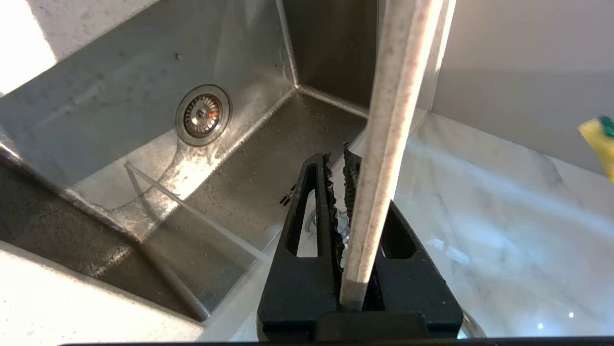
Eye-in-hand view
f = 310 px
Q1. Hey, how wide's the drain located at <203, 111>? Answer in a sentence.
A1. That'd be about 4 inches.

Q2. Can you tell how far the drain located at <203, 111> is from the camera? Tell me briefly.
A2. Estimated at 22 inches.

